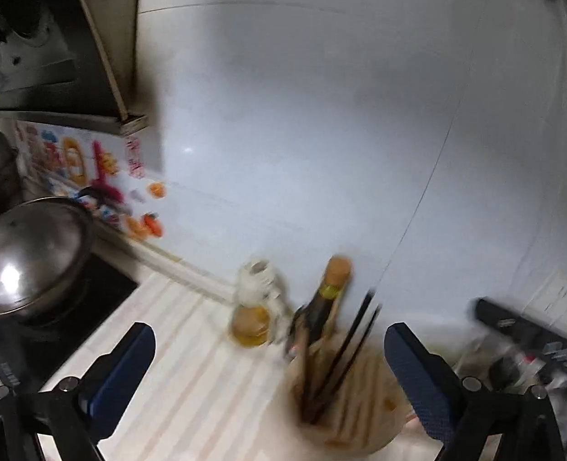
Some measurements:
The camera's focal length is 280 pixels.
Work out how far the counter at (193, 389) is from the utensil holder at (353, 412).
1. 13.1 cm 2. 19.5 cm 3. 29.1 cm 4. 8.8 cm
3.
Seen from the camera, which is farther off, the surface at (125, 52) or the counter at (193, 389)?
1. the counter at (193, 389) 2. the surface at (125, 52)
1.
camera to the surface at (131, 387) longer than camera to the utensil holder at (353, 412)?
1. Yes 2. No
2.
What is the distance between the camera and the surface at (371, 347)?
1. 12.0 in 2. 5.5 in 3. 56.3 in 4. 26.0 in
1.
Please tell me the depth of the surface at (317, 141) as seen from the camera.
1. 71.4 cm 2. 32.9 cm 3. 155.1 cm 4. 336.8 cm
2.
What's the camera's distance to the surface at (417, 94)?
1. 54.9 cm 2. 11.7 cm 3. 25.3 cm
3.
